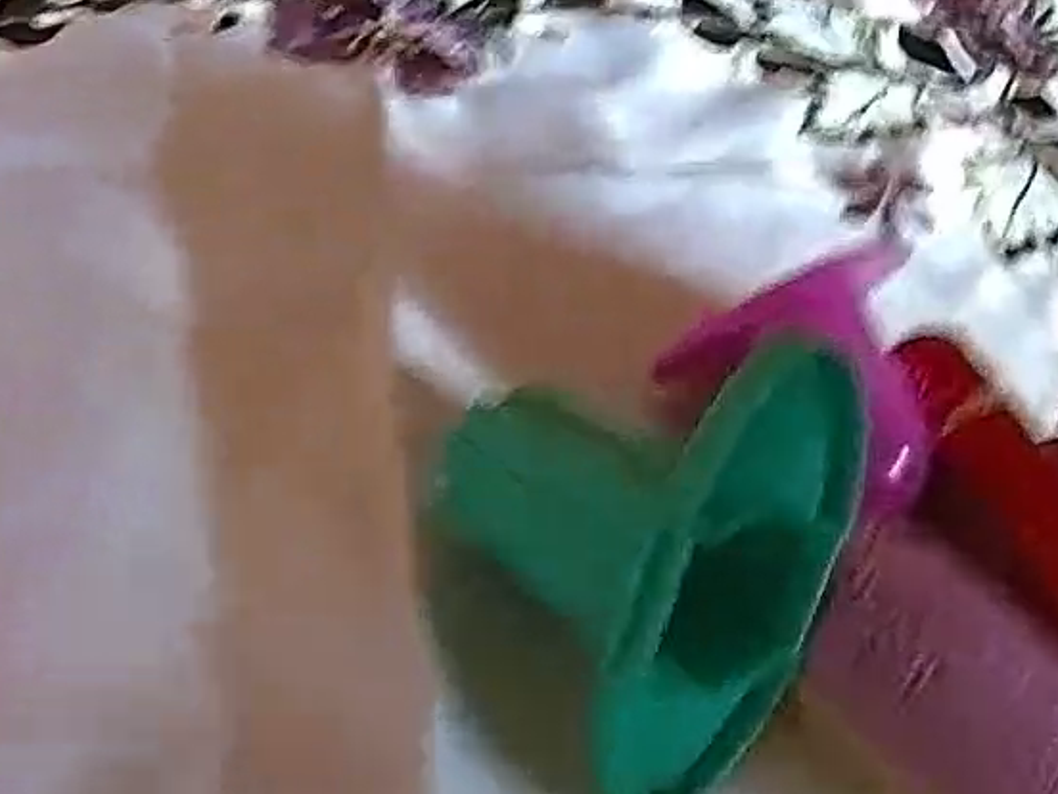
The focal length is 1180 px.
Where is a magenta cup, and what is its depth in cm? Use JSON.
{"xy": [821, 300], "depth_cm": 20.3}
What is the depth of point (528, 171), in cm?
27.3
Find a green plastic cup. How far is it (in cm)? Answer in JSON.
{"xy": [650, 612], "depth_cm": 15.8}
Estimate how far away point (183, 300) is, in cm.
23.4
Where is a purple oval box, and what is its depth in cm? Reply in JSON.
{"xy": [938, 672], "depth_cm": 17.5}
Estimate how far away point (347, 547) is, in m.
0.202
